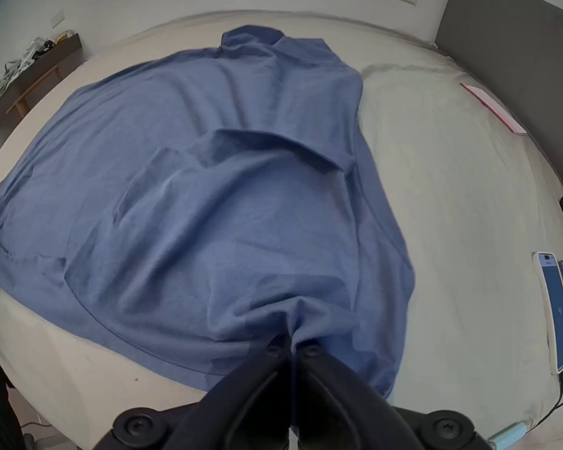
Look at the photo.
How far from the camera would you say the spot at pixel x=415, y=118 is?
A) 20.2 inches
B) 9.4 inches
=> B
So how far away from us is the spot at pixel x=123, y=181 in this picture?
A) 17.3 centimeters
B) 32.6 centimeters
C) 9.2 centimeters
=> A
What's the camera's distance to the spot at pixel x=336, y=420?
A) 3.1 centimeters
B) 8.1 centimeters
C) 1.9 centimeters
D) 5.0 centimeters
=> D
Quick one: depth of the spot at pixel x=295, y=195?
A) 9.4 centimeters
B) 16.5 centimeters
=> B
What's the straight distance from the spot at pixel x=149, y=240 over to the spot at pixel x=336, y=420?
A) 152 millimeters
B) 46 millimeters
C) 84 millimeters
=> A
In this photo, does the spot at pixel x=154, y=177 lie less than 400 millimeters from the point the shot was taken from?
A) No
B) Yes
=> B
